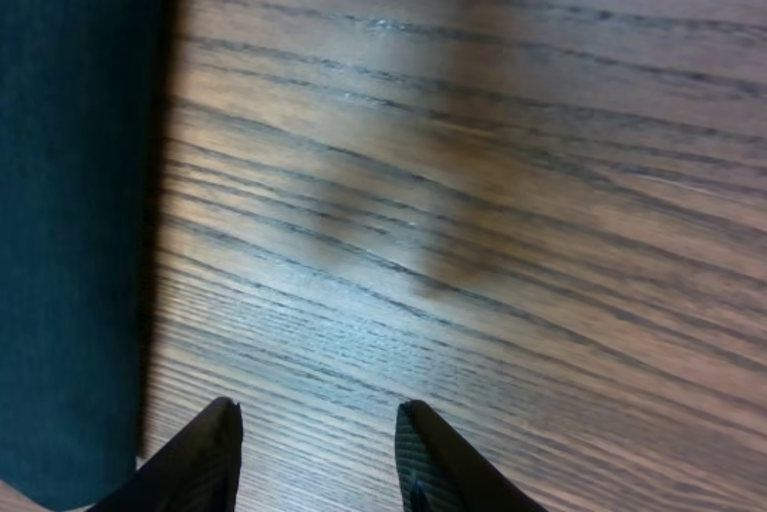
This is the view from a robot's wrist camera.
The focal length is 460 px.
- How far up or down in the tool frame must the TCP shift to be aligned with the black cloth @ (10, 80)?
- up: 0.065 m
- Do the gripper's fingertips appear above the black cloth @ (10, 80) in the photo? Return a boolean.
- false
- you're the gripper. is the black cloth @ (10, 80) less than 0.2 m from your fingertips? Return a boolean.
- true
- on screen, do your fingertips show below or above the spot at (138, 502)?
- above
